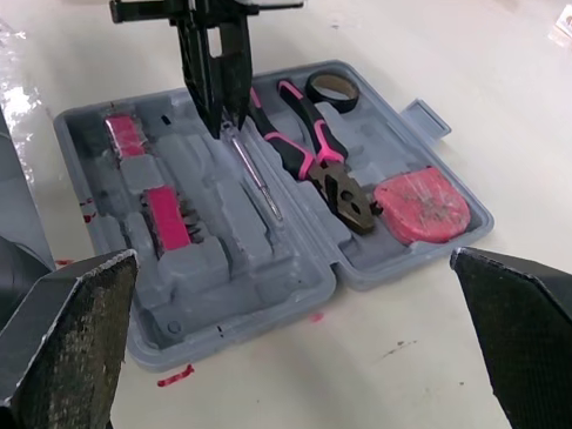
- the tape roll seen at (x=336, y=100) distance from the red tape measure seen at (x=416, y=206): 11.3 cm
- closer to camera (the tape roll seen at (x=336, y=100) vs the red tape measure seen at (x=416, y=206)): the red tape measure
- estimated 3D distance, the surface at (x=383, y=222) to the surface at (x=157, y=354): 16.8 cm
